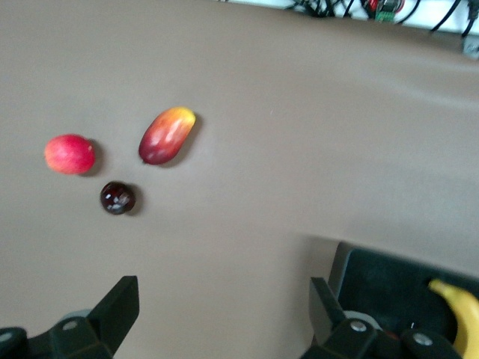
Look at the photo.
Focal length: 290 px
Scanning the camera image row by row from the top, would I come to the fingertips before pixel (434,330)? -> Yes.
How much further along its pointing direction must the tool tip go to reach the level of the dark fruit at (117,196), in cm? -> Roughly 34.1 cm.
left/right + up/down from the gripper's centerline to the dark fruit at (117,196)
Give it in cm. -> Left: 20.8 cm and up: 0.9 cm.
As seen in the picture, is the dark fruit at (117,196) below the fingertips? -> No.
